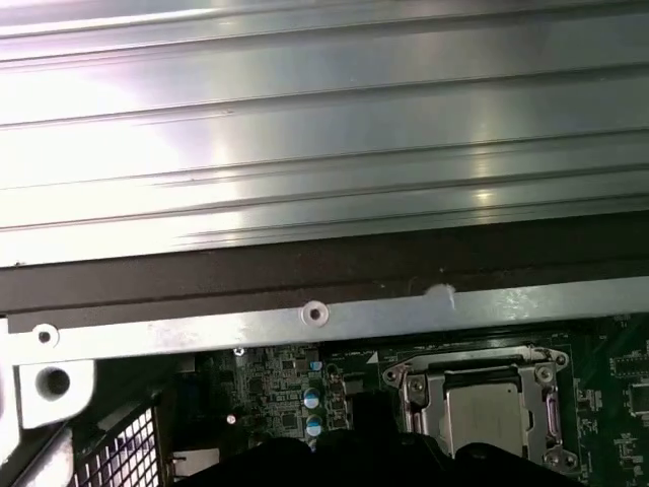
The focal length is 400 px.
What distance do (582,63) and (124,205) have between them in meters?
0.293

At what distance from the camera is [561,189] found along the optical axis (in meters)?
0.250

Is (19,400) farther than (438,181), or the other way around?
(438,181)

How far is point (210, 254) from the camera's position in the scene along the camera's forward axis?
0.236 feet

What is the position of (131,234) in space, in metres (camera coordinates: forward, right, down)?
(0.253, -0.121, -0.010)

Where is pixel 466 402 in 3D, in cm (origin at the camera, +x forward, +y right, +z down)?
(21.3, 7.7, 8.1)

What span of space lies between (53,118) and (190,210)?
10.0 centimetres

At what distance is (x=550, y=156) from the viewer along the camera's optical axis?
0.812 ft

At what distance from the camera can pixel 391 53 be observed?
24.2cm

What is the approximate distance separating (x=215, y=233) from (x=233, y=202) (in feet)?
0.077

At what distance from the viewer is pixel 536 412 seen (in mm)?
213

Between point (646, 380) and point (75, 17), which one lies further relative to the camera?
point (75, 17)

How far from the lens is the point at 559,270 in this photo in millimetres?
72

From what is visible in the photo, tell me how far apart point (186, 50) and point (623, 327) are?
30.0cm

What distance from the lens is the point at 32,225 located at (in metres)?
0.251

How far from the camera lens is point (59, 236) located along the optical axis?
252 millimetres

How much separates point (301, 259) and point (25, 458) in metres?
0.074

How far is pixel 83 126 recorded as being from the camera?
245mm

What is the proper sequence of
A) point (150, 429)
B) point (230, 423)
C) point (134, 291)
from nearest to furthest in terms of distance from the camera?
point (134, 291)
point (150, 429)
point (230, 423)

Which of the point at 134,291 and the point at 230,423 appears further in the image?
the point at 230,423

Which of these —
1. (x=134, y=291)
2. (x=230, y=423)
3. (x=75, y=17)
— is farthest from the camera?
(x=75, y=17)

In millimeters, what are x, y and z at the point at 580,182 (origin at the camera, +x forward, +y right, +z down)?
(249, 161, -43)

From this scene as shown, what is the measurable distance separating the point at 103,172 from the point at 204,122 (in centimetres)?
7.0
